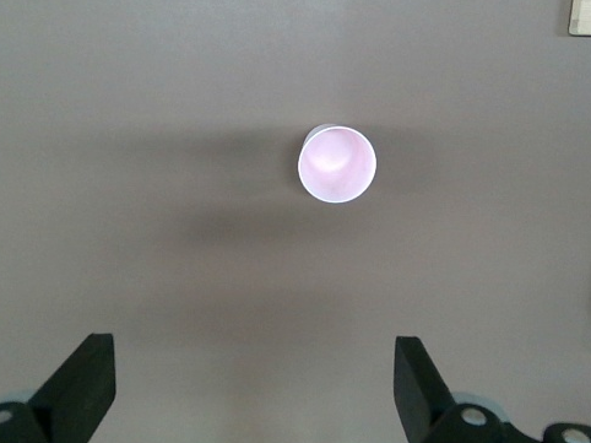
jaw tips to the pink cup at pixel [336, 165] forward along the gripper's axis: 379 mm
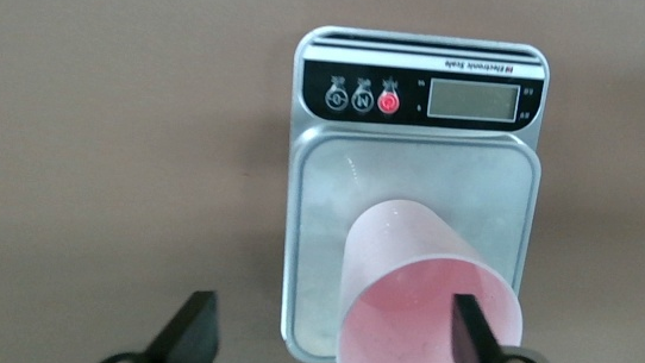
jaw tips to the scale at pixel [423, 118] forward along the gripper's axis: 97 mm
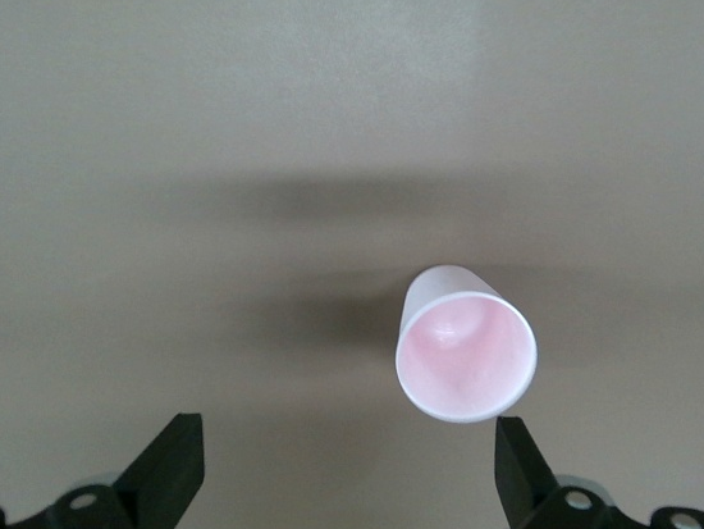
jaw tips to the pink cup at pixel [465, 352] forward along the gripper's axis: 169 mm
